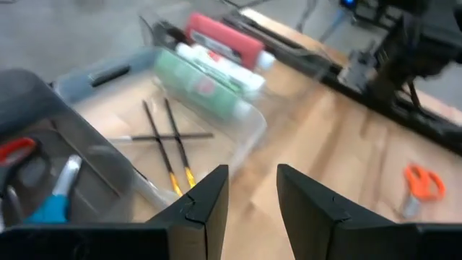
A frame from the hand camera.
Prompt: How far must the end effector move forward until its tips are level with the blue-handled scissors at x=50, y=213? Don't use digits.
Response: Eight centimetres.

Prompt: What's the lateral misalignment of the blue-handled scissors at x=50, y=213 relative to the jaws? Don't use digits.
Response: Eighteen centimetres to the left.

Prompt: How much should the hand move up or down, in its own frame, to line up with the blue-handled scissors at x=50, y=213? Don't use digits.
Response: Nine centimetres down.

